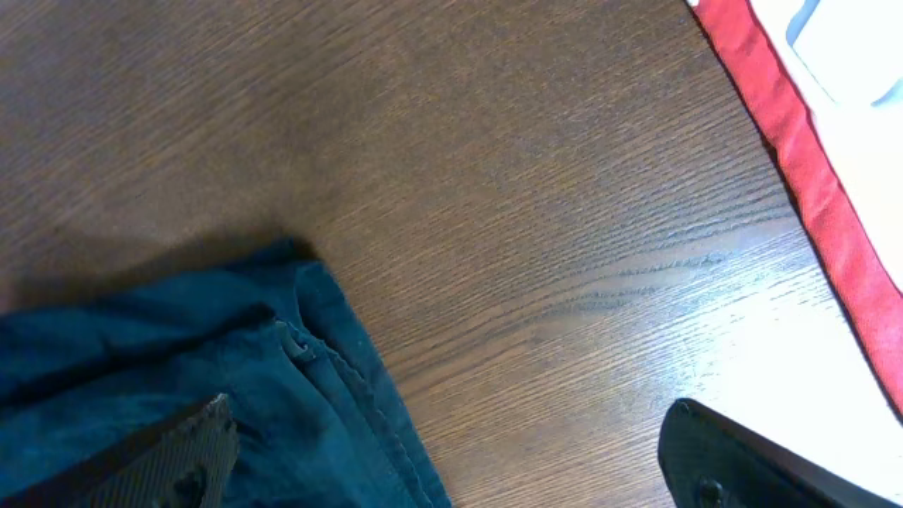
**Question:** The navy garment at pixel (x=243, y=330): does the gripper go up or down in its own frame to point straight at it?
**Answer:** It's down in the gripper's frame.

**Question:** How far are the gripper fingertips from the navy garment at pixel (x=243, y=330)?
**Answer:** 193 mm, roughly.

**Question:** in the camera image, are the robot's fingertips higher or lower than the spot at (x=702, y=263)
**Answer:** In the camera image, the robot's fingertips appear lower than the spot at (x=702, y=263).

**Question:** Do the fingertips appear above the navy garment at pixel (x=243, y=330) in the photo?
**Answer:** No.

